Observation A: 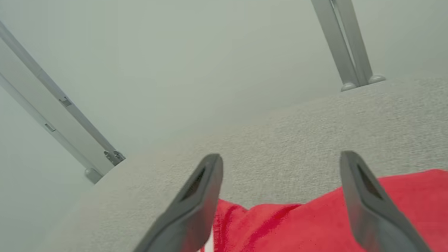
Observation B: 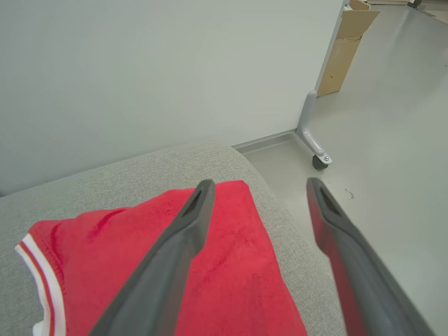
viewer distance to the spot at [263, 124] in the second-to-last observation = 44.3 centimetres
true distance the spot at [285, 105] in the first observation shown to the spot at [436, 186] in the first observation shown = 64.9 centimetres
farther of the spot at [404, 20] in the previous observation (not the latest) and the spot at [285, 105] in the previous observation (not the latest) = The spot at [285, 105] in the previous observation (not the latest)
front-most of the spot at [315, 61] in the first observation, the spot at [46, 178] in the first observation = The spot at [315, 61] in the first observation
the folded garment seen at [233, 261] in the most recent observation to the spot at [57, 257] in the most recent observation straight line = 16.0 centimetres
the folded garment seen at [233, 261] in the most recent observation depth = 25.3 centimetres
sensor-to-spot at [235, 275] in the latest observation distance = 24.4 centimetres
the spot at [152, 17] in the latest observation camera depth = 43.2 centimetres
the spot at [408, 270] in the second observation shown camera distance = 59.7 centimetres
